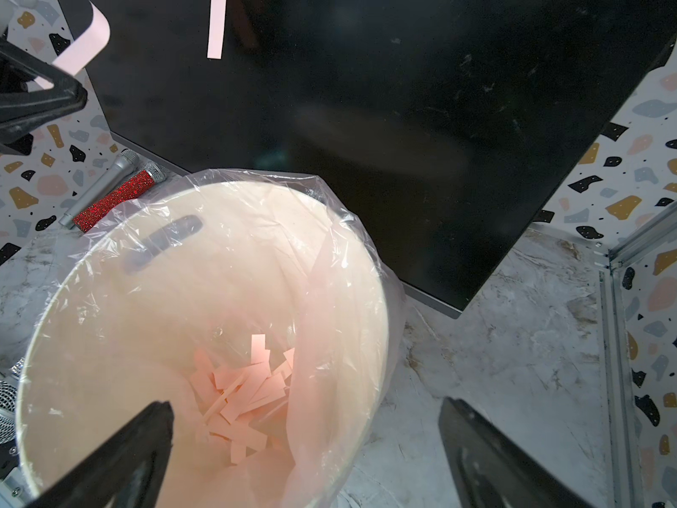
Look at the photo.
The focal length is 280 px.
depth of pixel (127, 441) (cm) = 7
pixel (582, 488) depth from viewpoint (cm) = 42
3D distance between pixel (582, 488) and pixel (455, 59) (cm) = 53
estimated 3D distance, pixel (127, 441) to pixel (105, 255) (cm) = 23
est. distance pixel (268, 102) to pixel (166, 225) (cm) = 15
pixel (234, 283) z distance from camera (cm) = 34
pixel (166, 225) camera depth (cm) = 26
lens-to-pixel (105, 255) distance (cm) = 23
